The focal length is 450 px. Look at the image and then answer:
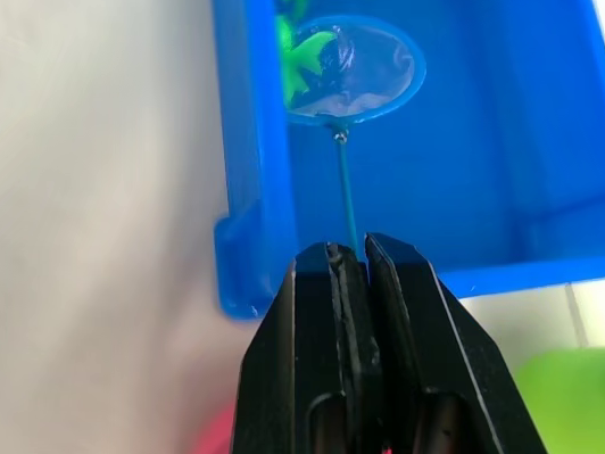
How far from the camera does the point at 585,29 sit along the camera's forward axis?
0.750ft

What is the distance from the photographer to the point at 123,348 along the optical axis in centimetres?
18.7

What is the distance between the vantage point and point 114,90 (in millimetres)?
213

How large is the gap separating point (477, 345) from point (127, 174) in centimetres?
18.2

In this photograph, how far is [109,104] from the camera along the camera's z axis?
21.1 centimetres

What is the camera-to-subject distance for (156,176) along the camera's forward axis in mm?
209

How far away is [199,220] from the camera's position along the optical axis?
8.30 inches

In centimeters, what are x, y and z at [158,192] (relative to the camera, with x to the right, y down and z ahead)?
(-6.6, -1.6, 20.8)

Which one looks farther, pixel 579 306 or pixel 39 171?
pixel 579 306

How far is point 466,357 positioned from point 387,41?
0.169 m

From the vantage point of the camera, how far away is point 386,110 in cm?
19.1

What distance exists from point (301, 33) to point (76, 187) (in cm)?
12.0

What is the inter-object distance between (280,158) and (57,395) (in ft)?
0.419

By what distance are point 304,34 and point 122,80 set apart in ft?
0.294

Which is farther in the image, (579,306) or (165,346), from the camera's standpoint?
(579,306)

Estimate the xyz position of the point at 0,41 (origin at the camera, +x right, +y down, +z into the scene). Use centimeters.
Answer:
(-13.3, -8.2, 20.0)

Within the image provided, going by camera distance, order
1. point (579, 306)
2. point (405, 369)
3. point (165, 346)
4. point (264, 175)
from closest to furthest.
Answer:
point (405, 369)
point (264, 175)
point (165, 346)
point (579, 306)

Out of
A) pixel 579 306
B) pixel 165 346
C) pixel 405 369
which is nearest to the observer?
pixel 405 369

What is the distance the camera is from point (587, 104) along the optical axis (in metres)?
0.230

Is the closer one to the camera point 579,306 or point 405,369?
point 405,369

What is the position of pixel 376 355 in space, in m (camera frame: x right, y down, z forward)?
(0.010, 0.018, 0.062)

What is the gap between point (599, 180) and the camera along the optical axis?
0.226 m

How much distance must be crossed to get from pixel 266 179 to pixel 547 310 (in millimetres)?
229
